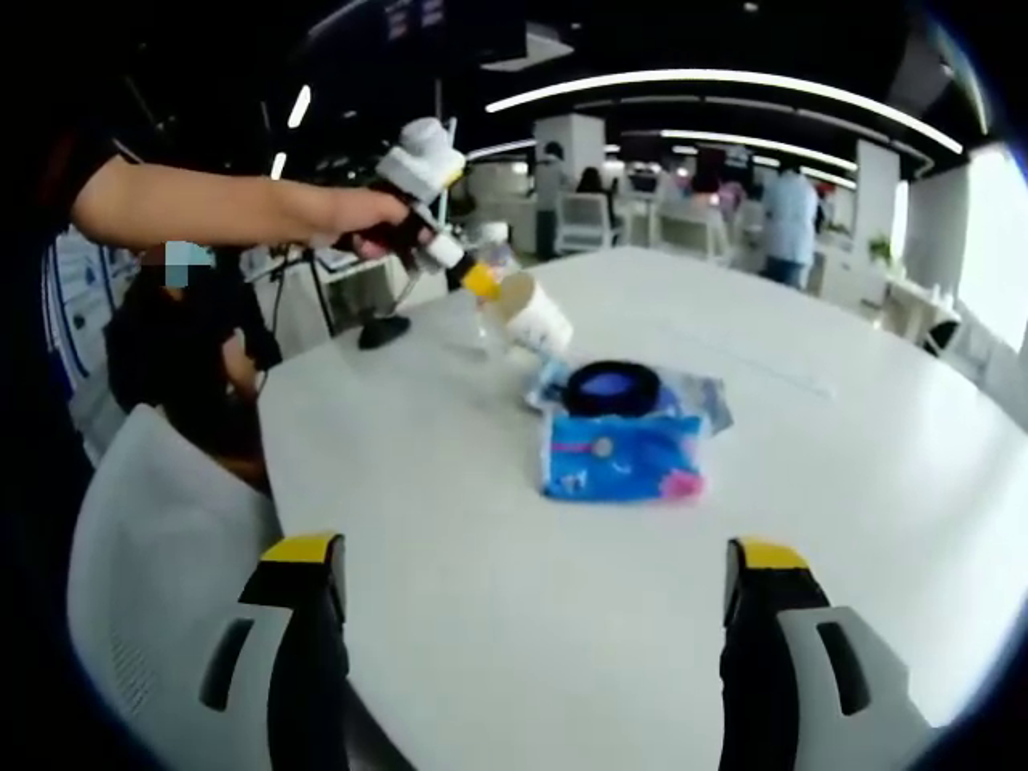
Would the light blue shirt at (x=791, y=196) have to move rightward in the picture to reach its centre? No
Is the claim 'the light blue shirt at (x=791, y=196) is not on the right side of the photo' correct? No
